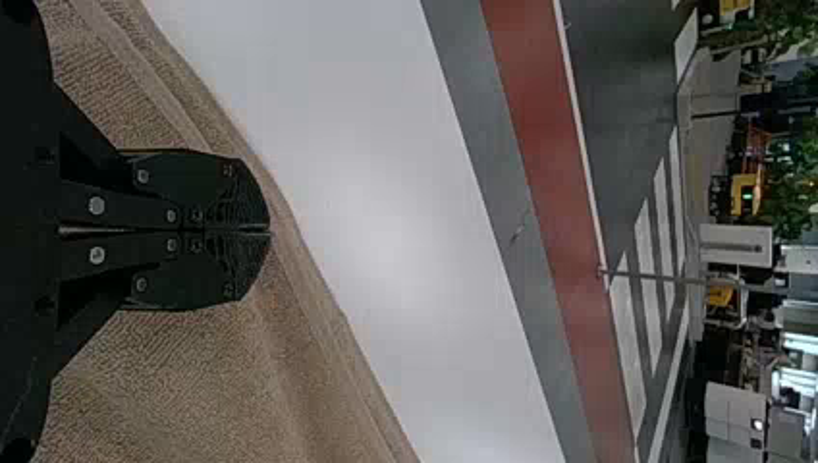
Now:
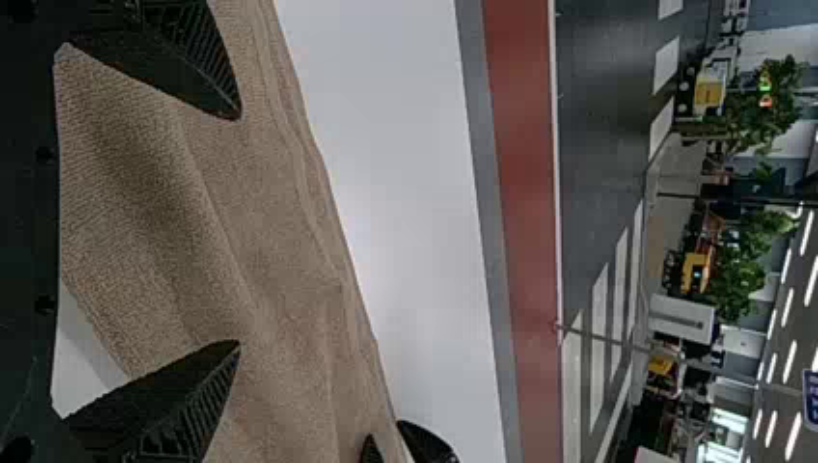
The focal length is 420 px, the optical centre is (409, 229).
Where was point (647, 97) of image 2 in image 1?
[666, 13]
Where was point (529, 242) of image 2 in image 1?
[558, 189]
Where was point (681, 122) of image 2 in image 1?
[709, 34]
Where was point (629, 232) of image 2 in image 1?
[666, 164]
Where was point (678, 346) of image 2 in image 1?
[736, 274]
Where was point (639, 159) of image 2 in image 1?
[666, 83]
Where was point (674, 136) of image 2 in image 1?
[702, 51]
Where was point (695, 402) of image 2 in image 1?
[762, 329]
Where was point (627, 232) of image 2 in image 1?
[664, 164]
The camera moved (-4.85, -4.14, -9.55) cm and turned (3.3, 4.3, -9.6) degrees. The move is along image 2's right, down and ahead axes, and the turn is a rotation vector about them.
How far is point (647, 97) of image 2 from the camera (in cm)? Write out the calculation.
In image 1: (666, 13)
Lens distortion: small
With the camera's turn undone = (666, 13) rotated by (-3.3, -4.3, 9.6) degrees = (647, 91)
Parallax in y = 91 - 97 = -6 px, too small to triangulate
Depth by eye ≈ 535.7 cm
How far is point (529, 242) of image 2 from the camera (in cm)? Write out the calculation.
In image 1: (558, 189)
Lens distortion: small
With the camera's turn undone = (558, 189) rotated by (-3.3, -4.3, 9.6) degrees = (526, 236)
Parallax in y = 236 - 242 = -6 px, too small to triangulate
Depth by eye ≈ 284.6 cm
